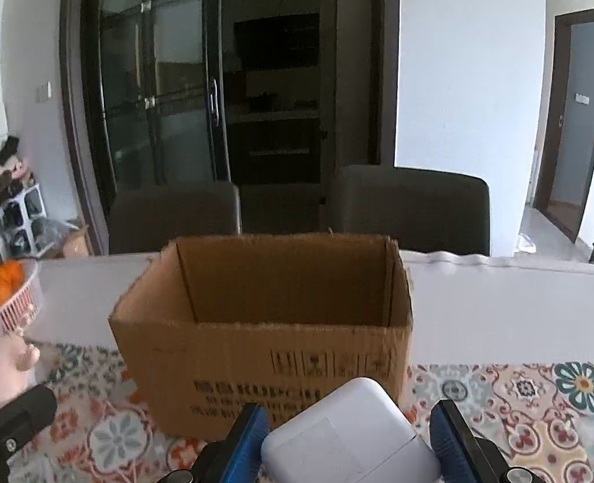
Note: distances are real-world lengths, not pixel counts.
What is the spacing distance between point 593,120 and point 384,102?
8.663 ft

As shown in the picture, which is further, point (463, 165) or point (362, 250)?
point (463, 165)

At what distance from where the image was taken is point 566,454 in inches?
8.90

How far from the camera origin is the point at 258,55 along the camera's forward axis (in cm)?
309.0

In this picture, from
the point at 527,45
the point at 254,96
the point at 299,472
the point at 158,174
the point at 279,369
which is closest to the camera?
the point at 299,472

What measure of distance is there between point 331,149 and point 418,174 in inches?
35.61

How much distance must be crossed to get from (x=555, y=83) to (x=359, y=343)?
3.831 meters

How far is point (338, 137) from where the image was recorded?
5.153 ft

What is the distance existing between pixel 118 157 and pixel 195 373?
5.707 feet

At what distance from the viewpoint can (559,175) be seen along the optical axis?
9.393 ft

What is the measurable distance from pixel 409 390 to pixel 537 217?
3329mm

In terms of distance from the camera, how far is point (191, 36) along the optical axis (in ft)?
4.461

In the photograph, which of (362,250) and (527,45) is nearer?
(362,250)

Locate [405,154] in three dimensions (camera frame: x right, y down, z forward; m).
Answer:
(0.413, -0.357, 1.335)

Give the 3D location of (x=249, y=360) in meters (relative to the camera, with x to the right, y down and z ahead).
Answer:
(-0.034, 0.080, 0.233)

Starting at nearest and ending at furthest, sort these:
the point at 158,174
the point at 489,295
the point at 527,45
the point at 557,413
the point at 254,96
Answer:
the point at 557,413, the point at 489,295, the point at 527,45, the point at 158,174, the point at 254,96

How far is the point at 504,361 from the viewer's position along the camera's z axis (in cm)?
35.9

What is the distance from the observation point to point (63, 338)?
476mm

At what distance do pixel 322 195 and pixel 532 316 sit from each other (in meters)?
1.358

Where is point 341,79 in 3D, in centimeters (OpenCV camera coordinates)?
(16.8, -72.6, 146.1)

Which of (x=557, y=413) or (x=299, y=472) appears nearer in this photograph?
(x=299, y=472)

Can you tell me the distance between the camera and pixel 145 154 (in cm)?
163.3

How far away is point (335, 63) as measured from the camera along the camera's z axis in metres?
1.465
